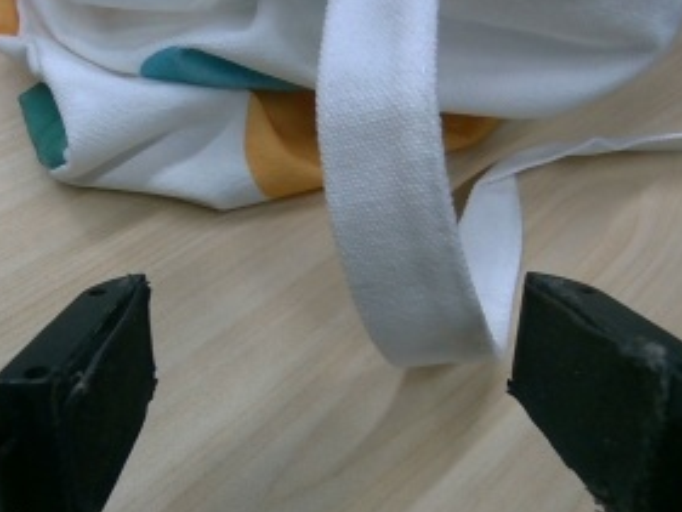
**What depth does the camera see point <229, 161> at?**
~16.1 centimetres

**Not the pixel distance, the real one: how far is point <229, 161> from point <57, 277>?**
~6.3 centimetres

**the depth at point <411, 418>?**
~14.5 centimetres

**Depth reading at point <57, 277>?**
~15.2 centimetres

